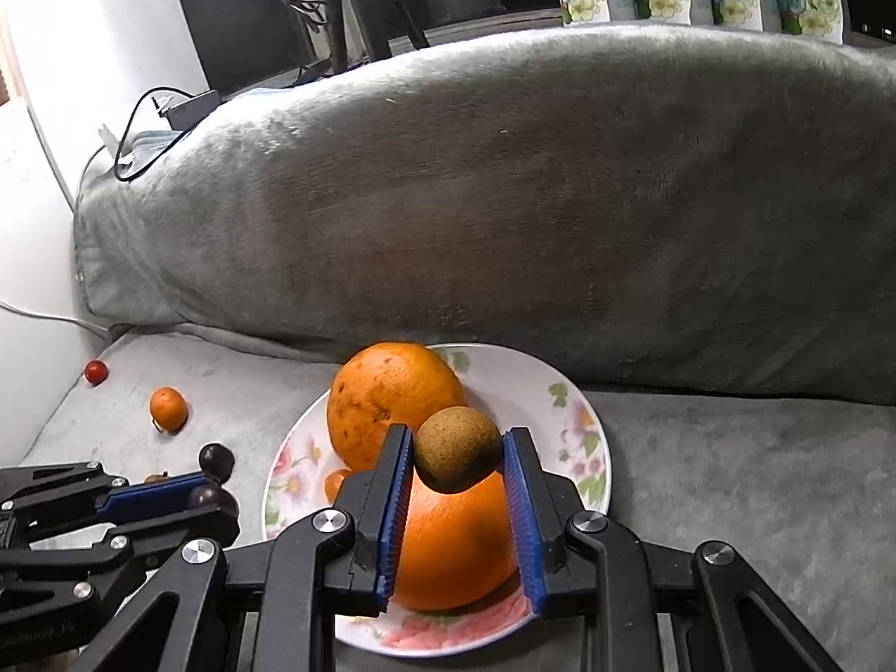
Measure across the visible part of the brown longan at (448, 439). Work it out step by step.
Real size ~ 2.3 cm
Edges: (432, 415), (478, 482)
Size in the image = sqrt((478 - 432)**2 + (482 - 415)**2) = 81 px
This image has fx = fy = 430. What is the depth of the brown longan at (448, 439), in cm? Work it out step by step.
Distance from the camera = focal length * real size / size in the image = 430 * 2.3 / 81 = 12.2 cm
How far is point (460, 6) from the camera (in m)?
0.795
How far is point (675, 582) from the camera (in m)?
0.063
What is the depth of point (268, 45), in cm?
74.3
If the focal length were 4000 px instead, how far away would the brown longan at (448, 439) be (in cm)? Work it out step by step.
Distance from the camera = focal length * real size / size in the image = 4000 * 2.3 / 81 = 113.6 cm
